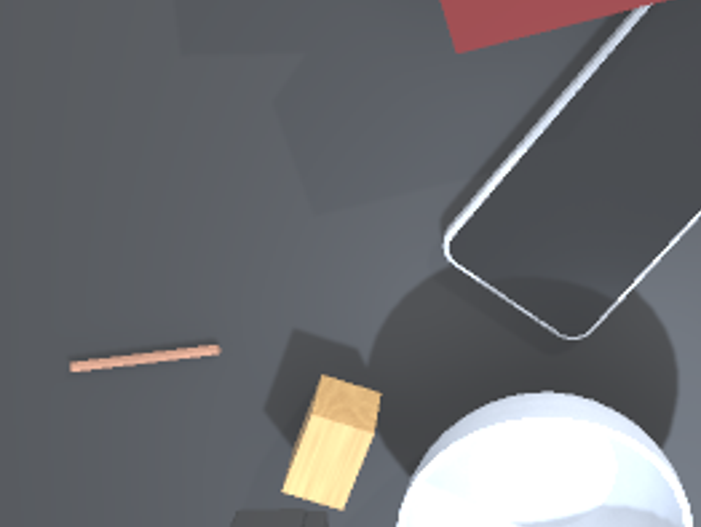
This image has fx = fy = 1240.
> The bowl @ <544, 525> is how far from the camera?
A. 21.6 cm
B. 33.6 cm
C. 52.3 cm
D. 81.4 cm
C
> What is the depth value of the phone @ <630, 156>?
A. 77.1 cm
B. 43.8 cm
B
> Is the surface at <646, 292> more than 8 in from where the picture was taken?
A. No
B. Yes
B
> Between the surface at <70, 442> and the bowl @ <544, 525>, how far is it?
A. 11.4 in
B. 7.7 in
B
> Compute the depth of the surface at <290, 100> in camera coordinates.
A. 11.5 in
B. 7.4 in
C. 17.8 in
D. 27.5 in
C
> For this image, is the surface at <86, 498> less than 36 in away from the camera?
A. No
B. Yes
B
